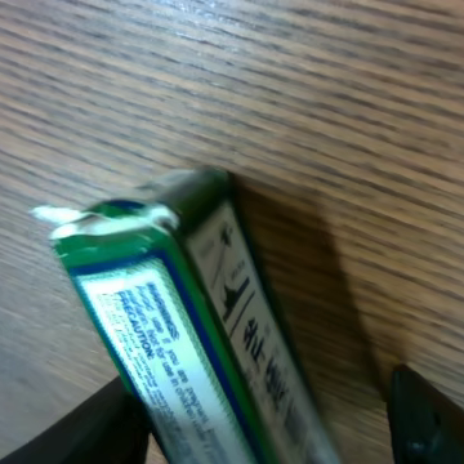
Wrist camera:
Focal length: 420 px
(1) Pushed sideways the short way to the frame's border, which border does the green packet @ x=154, y=250 hit, right or left?
Solution: left
(2) The green packet @ x=154, y=250 would end up on which side, right or left, if the picture were turned through 180°?
Solution: right
